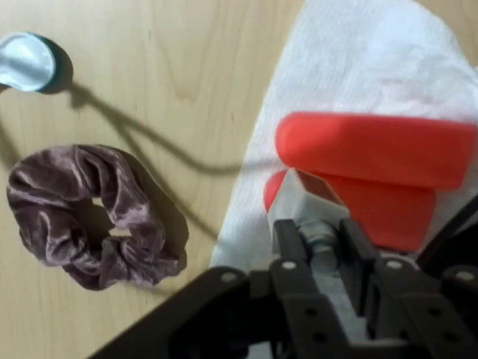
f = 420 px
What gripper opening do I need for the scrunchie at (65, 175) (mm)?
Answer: It's about 71 mm across.
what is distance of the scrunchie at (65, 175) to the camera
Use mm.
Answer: 244 mm or so.
